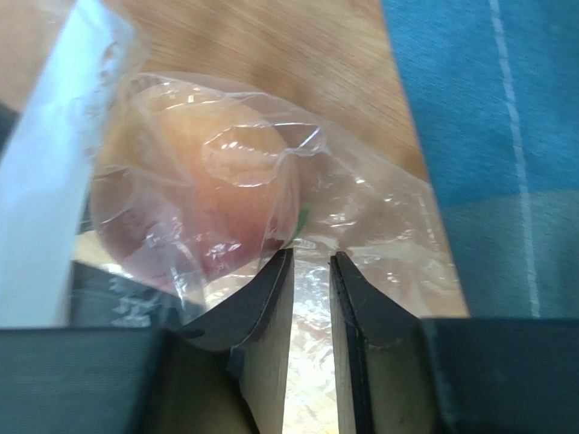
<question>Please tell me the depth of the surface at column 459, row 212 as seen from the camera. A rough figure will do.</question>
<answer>90 millimetres</answer>
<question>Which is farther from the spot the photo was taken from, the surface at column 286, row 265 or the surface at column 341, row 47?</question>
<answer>The surface at column 341, row 47</answer>
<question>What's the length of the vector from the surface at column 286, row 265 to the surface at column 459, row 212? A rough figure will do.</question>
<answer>60 millimetres</answer>
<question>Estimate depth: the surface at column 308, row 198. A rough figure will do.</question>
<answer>176 millimetres</answer>
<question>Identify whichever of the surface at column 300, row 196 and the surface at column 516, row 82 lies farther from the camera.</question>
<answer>The surface at column 300, row 196</answer>
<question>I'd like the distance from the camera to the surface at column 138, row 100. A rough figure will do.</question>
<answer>175 millimetres</answer>
